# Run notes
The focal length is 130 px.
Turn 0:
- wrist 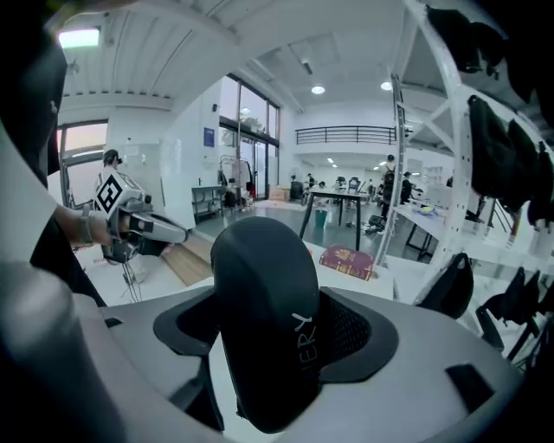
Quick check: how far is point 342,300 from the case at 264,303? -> 50 mm.
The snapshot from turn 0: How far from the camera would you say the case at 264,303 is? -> 70 mm.
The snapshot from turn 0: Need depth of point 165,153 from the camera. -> 1671 mm.
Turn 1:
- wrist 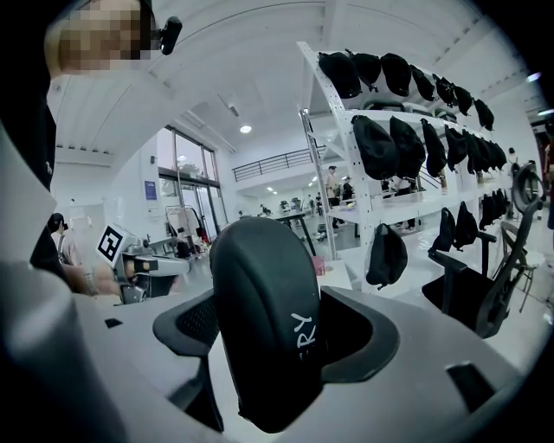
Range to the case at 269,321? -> 66 mm.
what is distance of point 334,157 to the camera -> 937 mm.
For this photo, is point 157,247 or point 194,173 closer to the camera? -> Point 157,247.
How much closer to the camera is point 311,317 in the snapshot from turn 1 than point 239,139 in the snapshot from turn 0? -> 3459 mm.
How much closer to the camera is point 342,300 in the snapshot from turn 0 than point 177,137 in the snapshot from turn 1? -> 3345 mm.
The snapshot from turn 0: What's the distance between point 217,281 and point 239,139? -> 4399 mm.
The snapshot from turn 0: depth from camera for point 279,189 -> 5103 mm.
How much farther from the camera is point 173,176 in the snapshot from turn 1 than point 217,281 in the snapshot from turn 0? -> 3098 mm.
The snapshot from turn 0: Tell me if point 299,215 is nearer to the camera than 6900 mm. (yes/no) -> Yes.
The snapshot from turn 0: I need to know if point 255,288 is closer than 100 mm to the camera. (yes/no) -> Yes.
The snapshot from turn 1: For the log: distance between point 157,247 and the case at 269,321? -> 3041 mm.
